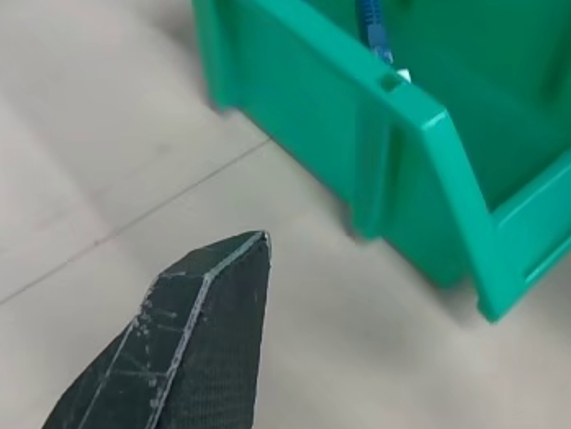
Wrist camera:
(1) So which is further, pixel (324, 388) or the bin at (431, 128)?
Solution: It's pixel (324, 388).
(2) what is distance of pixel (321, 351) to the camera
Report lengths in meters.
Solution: About 0.208 meters.
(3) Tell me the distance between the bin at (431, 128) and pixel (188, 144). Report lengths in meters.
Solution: Around 0.134 meters.
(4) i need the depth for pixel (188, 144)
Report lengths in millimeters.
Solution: Around 272 millimeters.
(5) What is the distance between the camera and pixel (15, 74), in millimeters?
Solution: Looks like 304 millimeters.
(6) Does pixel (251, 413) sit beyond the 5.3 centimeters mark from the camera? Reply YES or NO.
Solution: YES.
